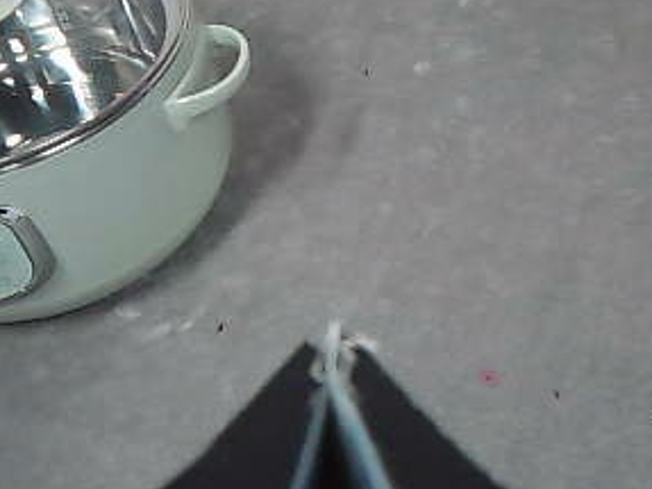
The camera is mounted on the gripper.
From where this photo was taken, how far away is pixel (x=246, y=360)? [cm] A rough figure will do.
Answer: From the viewpoint of this photo, pixel (x=246, y=360) is 59 centimeters away.
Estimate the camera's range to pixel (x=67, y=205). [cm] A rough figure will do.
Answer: From where the picture was taken, pixel (x=67, y=205) is about 54 centimeters away.
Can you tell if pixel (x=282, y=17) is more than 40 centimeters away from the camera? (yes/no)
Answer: yes
